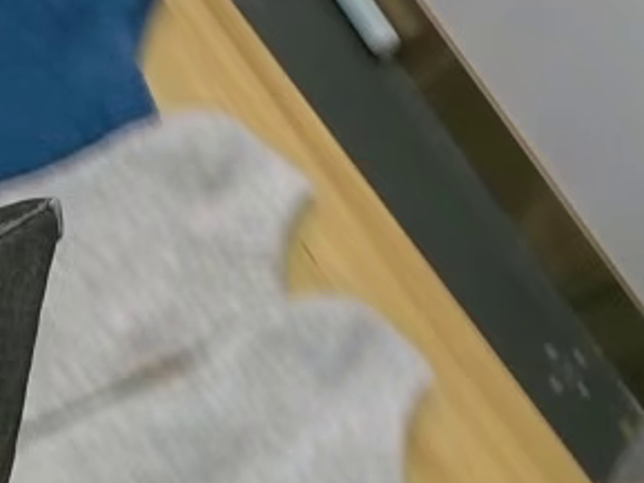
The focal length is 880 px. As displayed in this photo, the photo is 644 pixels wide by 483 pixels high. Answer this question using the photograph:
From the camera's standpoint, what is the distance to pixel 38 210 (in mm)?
102

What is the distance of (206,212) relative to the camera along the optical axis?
331 mm

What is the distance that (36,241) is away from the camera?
10.0cm

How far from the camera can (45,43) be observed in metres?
0.33

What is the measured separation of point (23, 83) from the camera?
1.057 ft

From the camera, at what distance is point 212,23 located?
1.241 feet

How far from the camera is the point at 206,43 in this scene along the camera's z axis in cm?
37.2

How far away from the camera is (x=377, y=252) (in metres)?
0.36

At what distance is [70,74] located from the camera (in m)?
0.33
